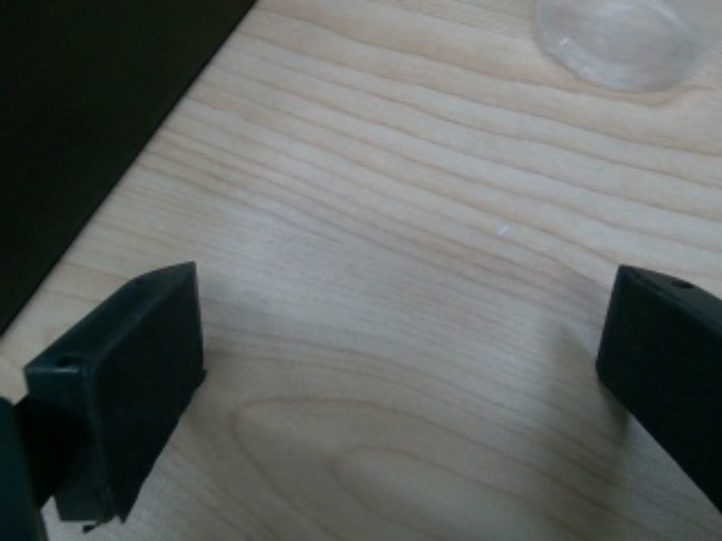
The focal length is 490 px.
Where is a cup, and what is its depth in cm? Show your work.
Position in the image: (619, 39)
Edge pixels: (538, 46), (714, 46)
Apparent size = 714 - 538 = 176 px
True size ≈ 5.2 cm
Depth = focal length * true size / apparent size = 490 * 5.2 / 176 = 14.5 cm
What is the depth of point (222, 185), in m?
0.12
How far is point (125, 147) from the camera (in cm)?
12.0
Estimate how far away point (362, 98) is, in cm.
13.6
